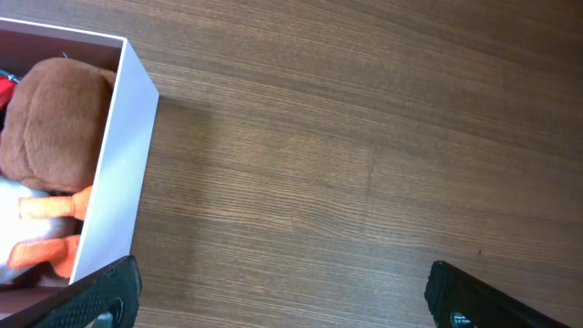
### pointing at the brown plush: required horizontal and vertical move
Give it in centimetres.
left 16.2 centimetres, up 0.4 centimetres

### Give me the range from the camera to the brown plush. Give it in centimetres.
19.9 centimetres

